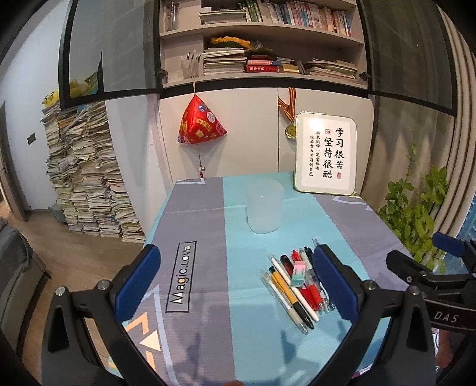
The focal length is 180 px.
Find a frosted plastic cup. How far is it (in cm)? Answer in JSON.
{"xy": [263, 204], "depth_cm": 34.2}
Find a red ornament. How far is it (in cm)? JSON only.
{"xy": [200, 126], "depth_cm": 61.0}
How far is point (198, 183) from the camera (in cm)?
60.5
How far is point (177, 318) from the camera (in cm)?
21.7
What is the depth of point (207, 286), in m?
0.271
